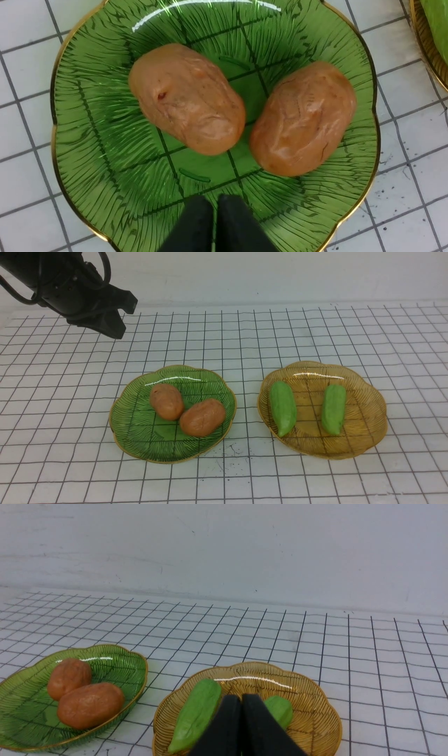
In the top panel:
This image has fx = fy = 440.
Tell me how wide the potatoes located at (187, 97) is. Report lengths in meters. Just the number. 0.060
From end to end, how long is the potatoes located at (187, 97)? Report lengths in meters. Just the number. 0.091
